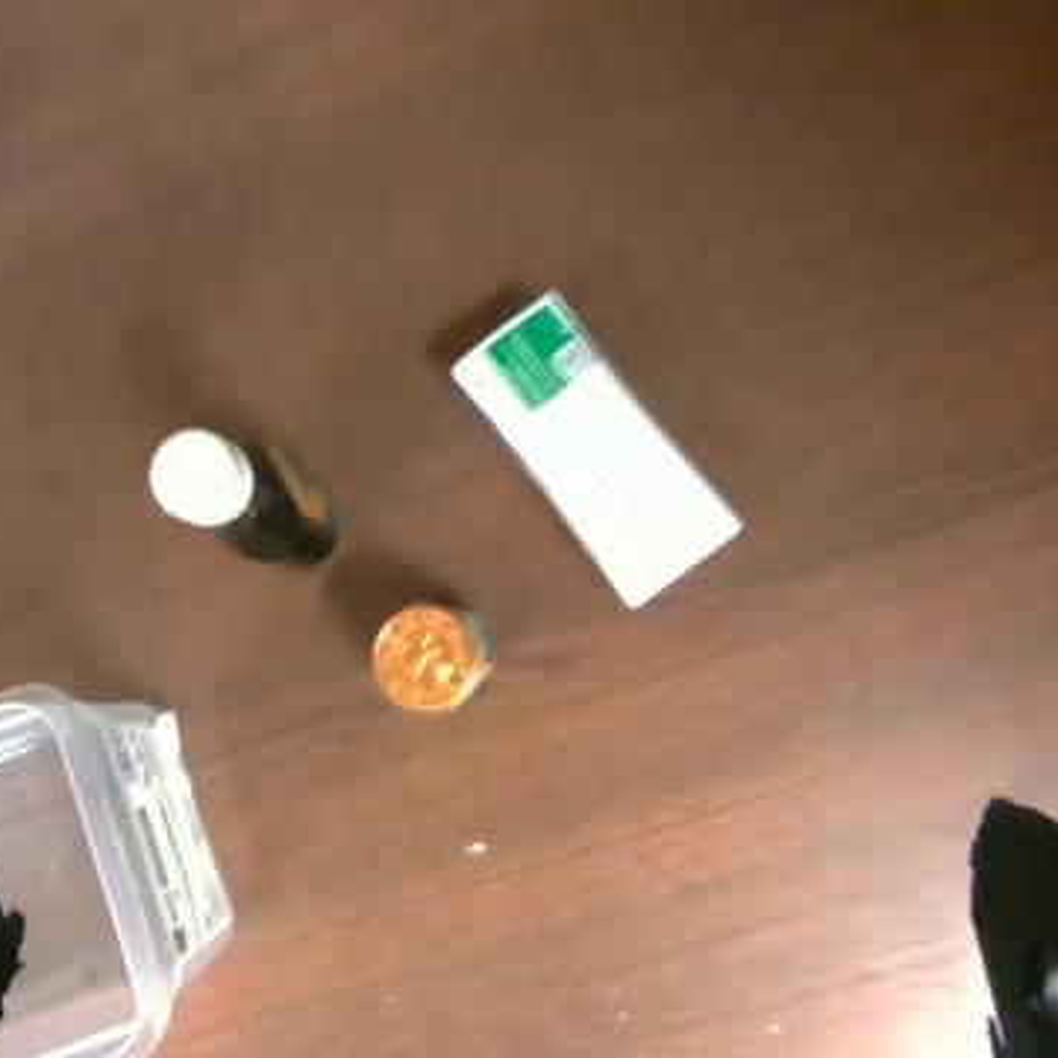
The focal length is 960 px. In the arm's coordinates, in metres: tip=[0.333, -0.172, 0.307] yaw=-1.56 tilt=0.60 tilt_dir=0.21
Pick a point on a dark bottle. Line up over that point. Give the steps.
Dark bottle: pixel (245, 492)
Spot straight below the gripper: (545, 724)
Offset right in the picture ~ -0.095 m
Offset up in the picture ~ 0.080 m
Picture right, in the arm's axes = (cos(yaw), sin(yaw)) = (cos(-1.56), sin(-1.56)) = (0.011, -1.000)
Picture up, in the arm's axes = (-sin(yaw), cos(yaw)) = (1.000, 0.011)
Move = offset right * picture right + offset up * picture up = -0.095 * (0.011, -1.000) + 0.080 * (1.000, 0.011) = (0.079, 0.096) m
New position = tip + move = (0.333, -0.172) + (0.079, 0.096) = (0.412, -0.076) m
Length of the move = sqrt(0.079**2 + 0.096**2) = 0.124 m
Lined up before the move (within 0.02 m)? 0.124 >= 0.02, so no
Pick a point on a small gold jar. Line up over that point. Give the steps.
Small gold jar: pixel (427, 659)
Spot straight below the gripper: (545, 724)
Offset right in the picture ~ -0.043 m
Offset up in the picture ~ 0.026 m
Picture right, in the arm's axes = (cos(yaw), sin(yaw)) = (cos(-1.56), sin(-1.56)) = (0.011, -1.000)
Picture up, in the arm's axes = (-sin(yaw), cos(yaw)) = (1.000, 0.011)
Move = offset right * picture right + offset up * picture up = -0.043 * (0.011, -1.000) + 0.026 * (1.000, 0.011) = (0.026, 0.043) m
New position = tip + move = (0.333, -0.172) + (0.026, 0.043) = (0.359, -0.129) m
Length of the move = sqrt(0.026**2 + 0.043**2) = 0.050 m
Lined up before the move (within 0.02 m)? 0.050 >= 0.02, so no
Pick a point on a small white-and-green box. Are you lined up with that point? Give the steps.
Small white-and-green box: pixel (595, 445)
Spot straight below the gripper: (545, 724)
Offset right in the picture ~ 0.022 m
Offset up in the picture ~ 0.113 m
Picture right, in the arm's axes = (cos(yaw), sin(yaw)) = (cos(-1.56), sin(-1.56)) = (0.011, -1.000)
Picture up, in the arm's axes = (-sin(yaw), cos(yaw)) = (1.000, 0.011)
Move = offset right * picture right + offset up * picture up = 0.022 * (0.011, -1.000) + 0.113 * (1.000, 0.011) = (0.113, -0.021) m
New position = tip + move = (0.333, -0.172) + (0.113, -0.021) = (0.446, -0.193) m
Length of the move = sqrt(0.113**2 + (-0.021)**2) = 0.115 m
Lined up (within 0.02 m)? 0.115 >= 0.02, so no
